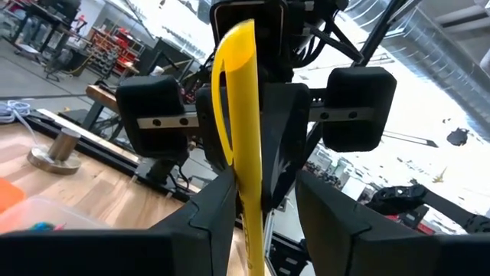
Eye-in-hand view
The z-distance from the camera to the bright orange lid near x=12, y=195 is 14.0 inches.
The bright orange lid near x=12, y=195 lies to the gripper's left.
The displacement from the fingertips to the yellow marker near x=235, y=57 in the end-effector frame is 0.5 inches to the left, 2.1 inches up and 0.3 inches back.
